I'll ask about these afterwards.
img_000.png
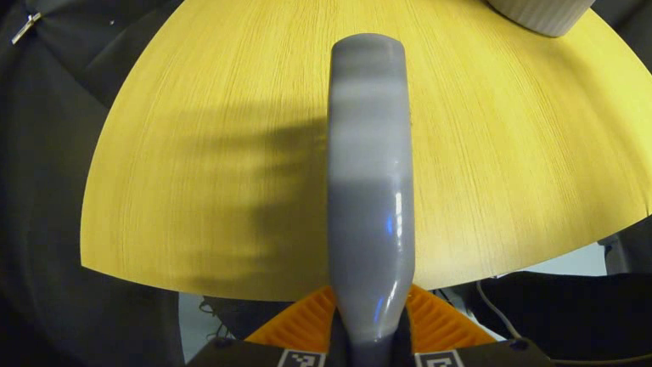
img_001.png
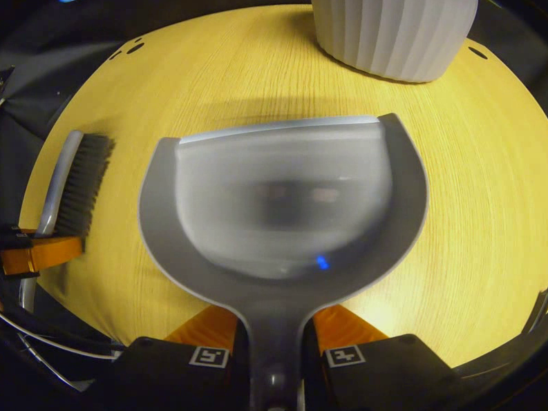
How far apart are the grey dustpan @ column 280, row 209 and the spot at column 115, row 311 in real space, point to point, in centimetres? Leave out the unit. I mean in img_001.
23.9
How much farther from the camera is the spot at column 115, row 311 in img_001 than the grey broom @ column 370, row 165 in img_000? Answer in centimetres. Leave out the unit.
8.2
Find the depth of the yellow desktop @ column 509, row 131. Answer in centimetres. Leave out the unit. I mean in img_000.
22.2
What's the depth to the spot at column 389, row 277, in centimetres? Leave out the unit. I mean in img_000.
9.4
